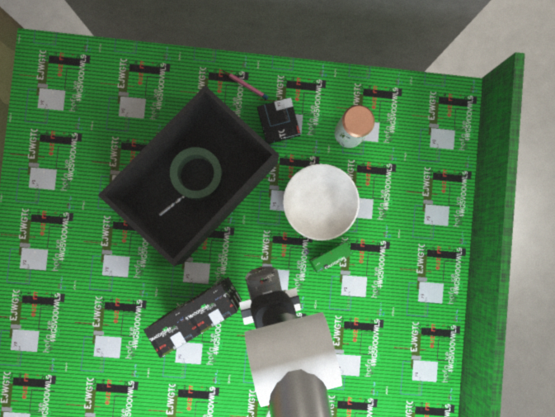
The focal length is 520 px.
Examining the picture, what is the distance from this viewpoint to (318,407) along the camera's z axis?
671 mm

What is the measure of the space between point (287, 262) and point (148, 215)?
0.317 m

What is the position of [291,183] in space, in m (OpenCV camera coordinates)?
(0.030, -0.053, 1.121)

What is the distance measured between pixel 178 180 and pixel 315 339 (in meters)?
0.523

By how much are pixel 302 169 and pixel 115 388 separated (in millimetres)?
612

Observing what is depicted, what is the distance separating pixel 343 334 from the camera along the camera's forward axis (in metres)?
1.133

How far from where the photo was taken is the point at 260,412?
1116mm

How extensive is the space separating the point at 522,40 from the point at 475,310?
4.805ft

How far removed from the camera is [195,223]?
113.8 cm

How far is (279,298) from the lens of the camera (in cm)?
90.0

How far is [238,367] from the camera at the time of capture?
3.680 ft

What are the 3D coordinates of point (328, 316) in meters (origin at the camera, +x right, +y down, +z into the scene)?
(0.112, 0.237, 1.135)

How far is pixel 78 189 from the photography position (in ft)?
3.738

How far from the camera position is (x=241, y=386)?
111.9cm

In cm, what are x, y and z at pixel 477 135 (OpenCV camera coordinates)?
(45.2, -16.6, 117.2)

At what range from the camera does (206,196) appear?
3.604 ft

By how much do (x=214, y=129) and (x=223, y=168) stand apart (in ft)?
0.292
